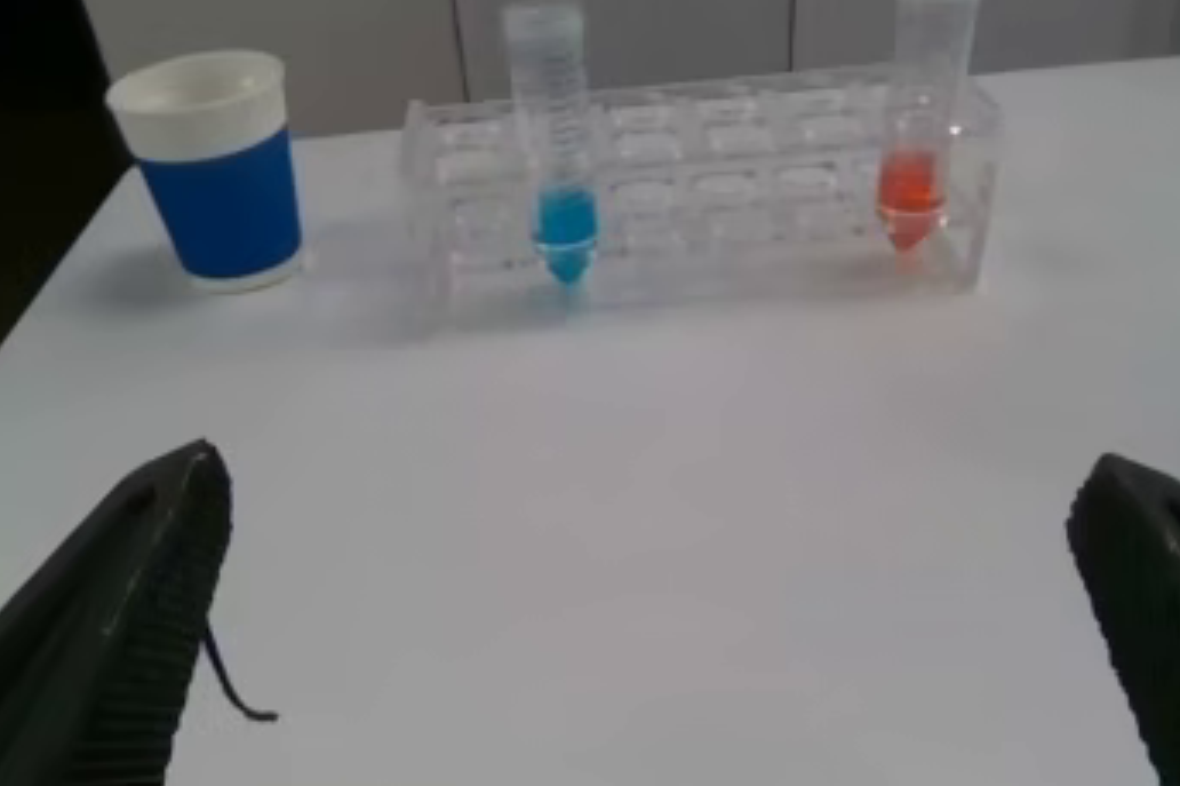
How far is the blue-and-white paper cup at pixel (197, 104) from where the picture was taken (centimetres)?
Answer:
The depth is 50.8cm.
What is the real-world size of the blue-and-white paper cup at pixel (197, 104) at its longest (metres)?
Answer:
I'd say 0.106m.
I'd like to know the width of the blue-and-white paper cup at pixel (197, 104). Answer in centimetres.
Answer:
About 6.3cm, judging by the image.
